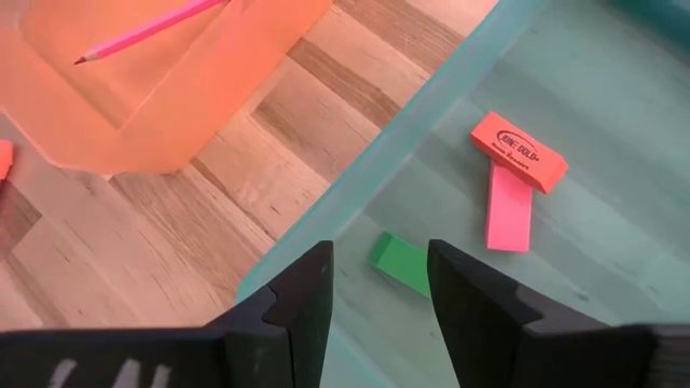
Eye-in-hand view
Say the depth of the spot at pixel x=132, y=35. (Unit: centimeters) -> 21.9
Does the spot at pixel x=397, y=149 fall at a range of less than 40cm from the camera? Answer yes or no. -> yes
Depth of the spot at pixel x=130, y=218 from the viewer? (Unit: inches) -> 8.4
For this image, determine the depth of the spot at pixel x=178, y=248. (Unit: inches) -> 8.2
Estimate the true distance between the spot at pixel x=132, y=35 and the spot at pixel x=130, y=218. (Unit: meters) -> 0.116
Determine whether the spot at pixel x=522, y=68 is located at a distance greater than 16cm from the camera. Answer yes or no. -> yes
